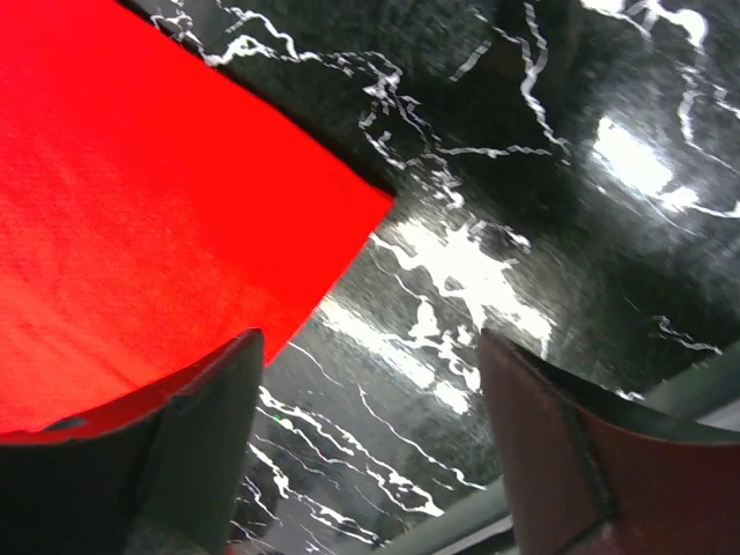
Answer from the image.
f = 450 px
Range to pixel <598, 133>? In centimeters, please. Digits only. 14.2
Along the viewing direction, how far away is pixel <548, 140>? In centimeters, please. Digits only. 14.7
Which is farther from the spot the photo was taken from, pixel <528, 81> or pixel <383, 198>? pixel <383, 198>
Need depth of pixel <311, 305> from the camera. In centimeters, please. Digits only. 20.7
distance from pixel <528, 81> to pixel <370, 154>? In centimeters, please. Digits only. 5.8
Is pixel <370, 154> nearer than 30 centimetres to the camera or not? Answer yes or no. Yes.
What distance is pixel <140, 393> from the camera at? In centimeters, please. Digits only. 9.4
